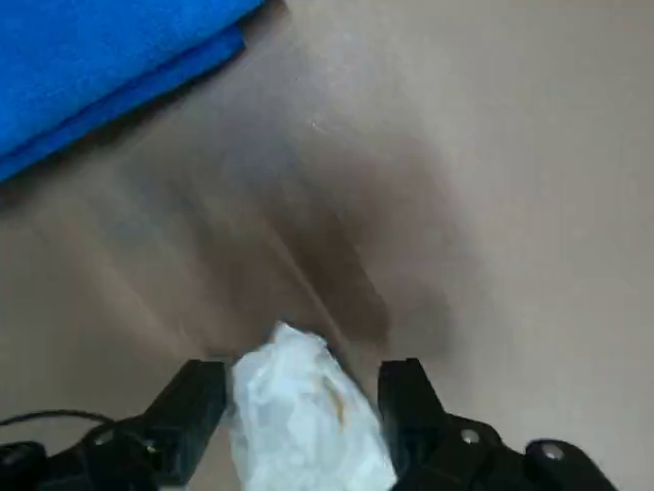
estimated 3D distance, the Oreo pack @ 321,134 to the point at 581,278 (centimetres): Oreo pack not visible.
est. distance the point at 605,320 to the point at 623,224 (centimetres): 4.0
